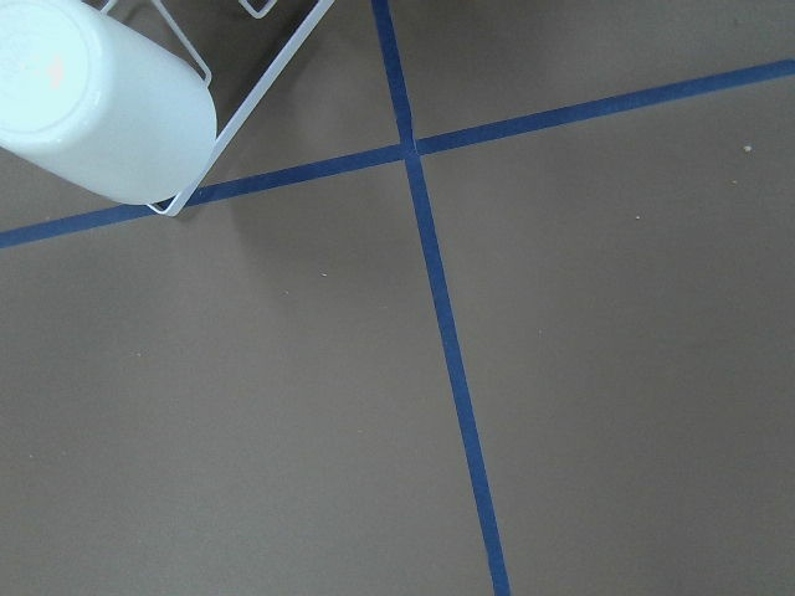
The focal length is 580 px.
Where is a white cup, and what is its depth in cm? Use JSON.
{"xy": [103, 108], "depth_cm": 19.5}
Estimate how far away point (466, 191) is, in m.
0.349
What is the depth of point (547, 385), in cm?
35.1
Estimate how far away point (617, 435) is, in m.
0.351
